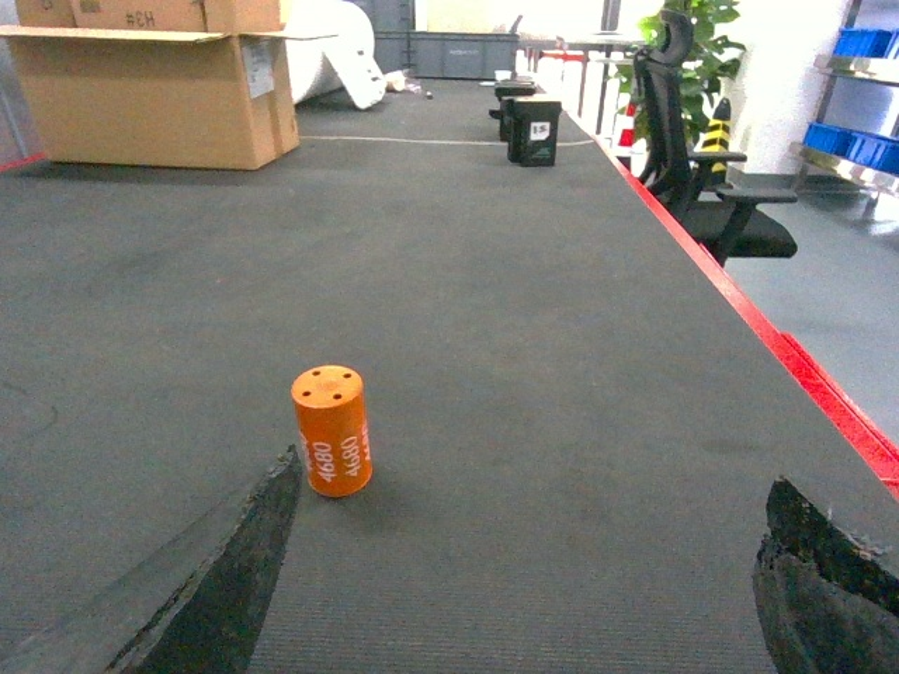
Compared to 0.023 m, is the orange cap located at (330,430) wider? Yes
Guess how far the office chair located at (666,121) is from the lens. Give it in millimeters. 1839 mm
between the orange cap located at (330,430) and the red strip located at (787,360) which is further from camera The red strip
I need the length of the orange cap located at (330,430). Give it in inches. 3.6 in
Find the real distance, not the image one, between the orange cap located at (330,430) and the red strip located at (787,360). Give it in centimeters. 45.8 cm
